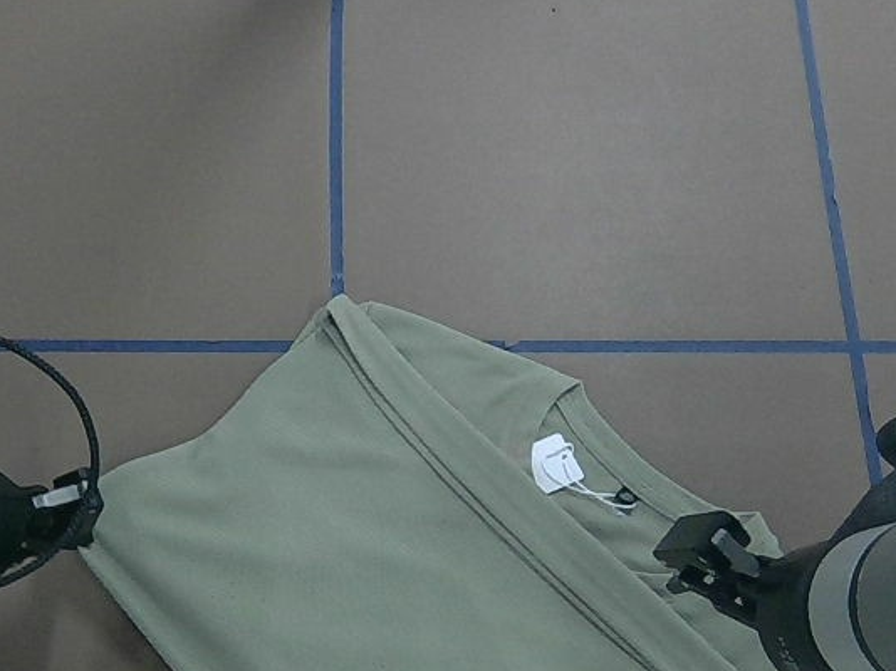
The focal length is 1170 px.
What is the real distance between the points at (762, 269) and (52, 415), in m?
0.56
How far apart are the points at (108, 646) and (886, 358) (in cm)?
62.0
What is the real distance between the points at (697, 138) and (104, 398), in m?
0.53
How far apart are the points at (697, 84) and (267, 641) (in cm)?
59.4
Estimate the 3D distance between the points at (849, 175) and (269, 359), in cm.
50.0
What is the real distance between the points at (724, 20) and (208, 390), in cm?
55.8
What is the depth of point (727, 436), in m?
0.88
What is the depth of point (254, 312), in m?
0.91
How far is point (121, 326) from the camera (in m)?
0.90
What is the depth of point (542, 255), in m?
0.93
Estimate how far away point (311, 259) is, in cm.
92.9
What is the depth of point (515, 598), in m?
0.82
